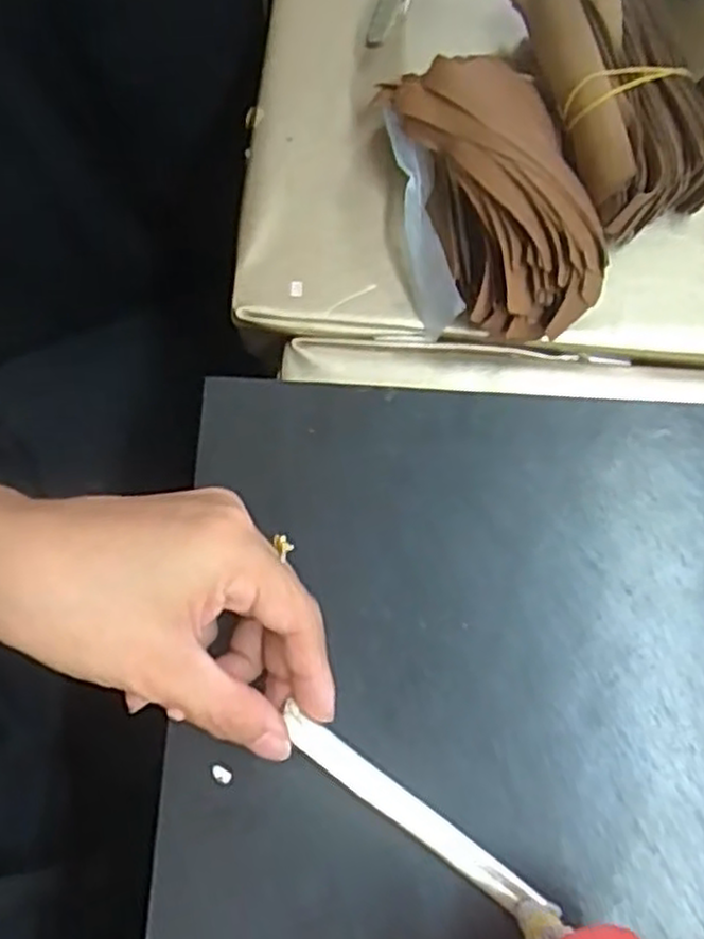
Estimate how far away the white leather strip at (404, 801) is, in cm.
28.4
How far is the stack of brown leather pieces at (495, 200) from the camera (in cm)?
36.2
